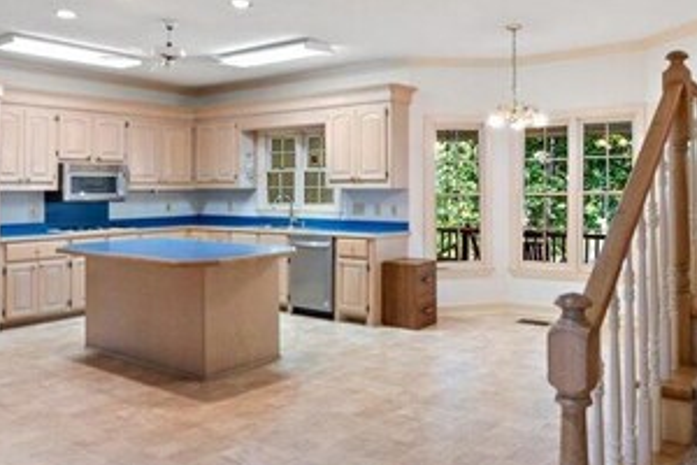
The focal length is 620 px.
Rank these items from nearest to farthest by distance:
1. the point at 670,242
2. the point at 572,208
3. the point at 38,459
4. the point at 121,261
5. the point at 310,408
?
the point at 670,242 → the point at 38,459 → the point at 310,408 → the point at 121,261 → the point at 572,208

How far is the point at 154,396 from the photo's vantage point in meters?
4.33

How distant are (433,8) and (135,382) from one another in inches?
139

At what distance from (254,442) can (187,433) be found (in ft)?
1.40

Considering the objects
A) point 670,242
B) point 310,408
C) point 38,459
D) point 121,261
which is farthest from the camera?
point 121,261

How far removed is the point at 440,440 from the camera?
3.51m

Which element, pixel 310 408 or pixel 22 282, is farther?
pixel 22 282

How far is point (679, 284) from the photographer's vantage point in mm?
2197

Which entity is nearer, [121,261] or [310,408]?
[310,408]

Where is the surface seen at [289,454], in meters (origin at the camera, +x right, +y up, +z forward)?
(-0.29, -1.14, 3.37)

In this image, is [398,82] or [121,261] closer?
[121,261]

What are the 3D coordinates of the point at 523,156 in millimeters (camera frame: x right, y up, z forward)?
(1909, 831, 6533)

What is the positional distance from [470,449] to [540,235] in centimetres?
365

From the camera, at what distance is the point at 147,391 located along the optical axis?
14.5ft

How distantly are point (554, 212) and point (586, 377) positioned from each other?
17.4ft

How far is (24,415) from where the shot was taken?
4046 millimetres

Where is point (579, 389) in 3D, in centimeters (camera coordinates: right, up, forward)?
(54, -36, 146)

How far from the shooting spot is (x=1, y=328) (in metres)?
6.34

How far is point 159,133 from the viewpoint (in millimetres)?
7903

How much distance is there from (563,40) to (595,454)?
484cm

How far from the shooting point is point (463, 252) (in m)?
6.84

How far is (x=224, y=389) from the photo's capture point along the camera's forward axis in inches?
175

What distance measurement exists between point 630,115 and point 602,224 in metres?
1.12
